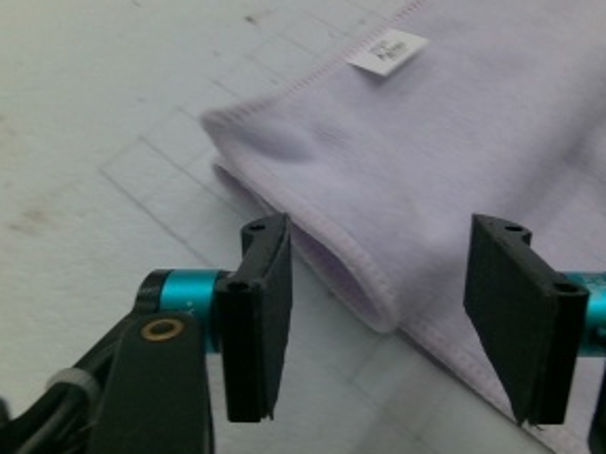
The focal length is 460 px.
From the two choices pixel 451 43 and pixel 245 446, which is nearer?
pixel 245 446

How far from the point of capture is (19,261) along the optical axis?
0.517 feet

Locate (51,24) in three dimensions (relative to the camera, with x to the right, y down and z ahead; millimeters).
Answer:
(-117, -95, 221)

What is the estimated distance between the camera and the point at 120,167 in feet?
0.577

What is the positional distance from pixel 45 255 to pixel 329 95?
117 mm

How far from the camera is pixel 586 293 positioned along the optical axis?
6.7 centimetres

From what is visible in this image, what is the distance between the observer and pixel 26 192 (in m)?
0.172

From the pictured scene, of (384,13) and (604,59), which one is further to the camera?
(384,13)

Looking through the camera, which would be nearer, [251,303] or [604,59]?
[251,303]

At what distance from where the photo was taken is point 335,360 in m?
0.135

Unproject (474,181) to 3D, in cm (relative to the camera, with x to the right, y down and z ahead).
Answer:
(6.0, -1.6, 15.5)

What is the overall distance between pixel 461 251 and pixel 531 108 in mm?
79

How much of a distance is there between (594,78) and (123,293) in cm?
19.7

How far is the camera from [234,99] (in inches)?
7.50

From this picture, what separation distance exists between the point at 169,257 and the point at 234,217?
0.083ft

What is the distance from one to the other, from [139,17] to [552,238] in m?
0.204

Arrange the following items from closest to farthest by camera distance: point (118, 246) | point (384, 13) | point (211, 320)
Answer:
point (211, 320)
point (118, 246)
point (384, 13)

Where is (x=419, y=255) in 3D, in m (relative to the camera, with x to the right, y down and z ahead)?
(0.032, 0.008, 0.124)

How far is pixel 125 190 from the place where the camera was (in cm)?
17.0

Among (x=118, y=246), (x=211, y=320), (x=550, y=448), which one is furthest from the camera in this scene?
(x=118, y=246)

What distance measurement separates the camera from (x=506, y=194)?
153 millimetres

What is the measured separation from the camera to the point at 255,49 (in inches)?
8.07

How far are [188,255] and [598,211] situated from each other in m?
0.144
